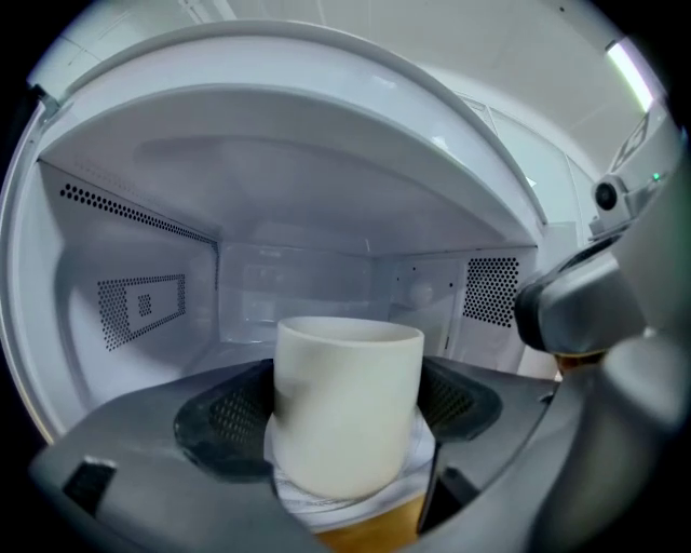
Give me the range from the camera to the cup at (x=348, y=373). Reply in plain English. That's 5.0 cm.
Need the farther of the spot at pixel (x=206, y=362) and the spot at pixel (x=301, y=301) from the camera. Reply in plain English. The more distant is the spot at pixel (x=301, y=301).
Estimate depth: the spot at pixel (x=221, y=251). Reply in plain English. I'd say 23.6 cm.
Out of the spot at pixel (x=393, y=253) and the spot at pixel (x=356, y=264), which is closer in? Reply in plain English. The spot at pixel (x=393, y=253) is the nearer one.
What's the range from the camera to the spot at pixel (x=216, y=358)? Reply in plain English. Looks like 19.1 cm.
